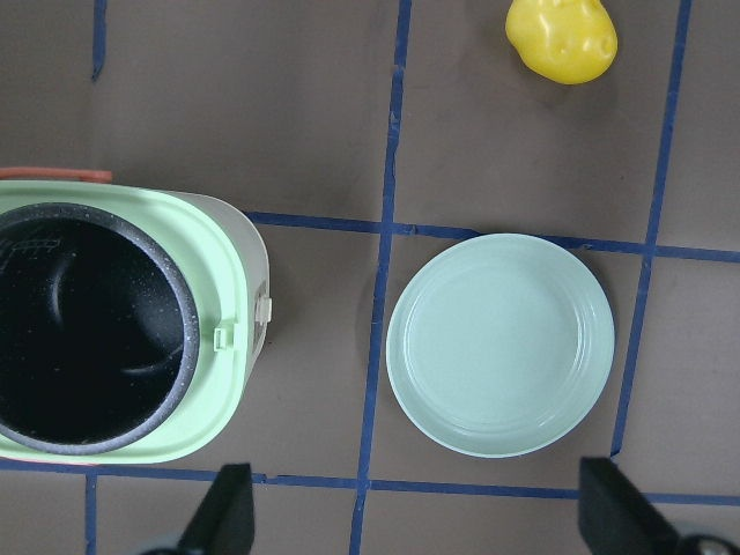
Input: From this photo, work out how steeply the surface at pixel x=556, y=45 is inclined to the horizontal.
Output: 25 degrees
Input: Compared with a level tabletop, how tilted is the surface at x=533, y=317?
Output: 2 degrees
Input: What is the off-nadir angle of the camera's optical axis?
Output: 9 degrees
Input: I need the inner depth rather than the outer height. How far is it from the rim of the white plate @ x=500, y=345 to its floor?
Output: 1.3 centimeters
